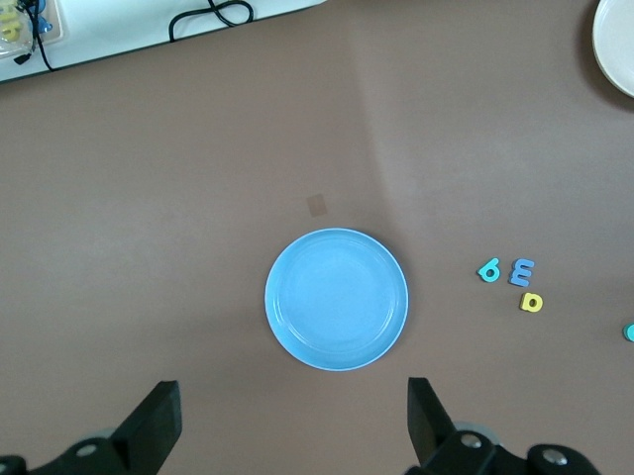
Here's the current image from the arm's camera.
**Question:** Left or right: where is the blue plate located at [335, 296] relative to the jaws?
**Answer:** right

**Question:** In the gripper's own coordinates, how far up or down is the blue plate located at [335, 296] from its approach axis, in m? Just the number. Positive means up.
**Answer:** -0.049

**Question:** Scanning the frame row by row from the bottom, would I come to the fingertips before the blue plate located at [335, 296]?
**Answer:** yes

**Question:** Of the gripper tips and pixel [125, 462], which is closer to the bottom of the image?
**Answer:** pixel [125, 462]

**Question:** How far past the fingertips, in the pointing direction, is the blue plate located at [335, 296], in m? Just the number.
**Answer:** 0.380

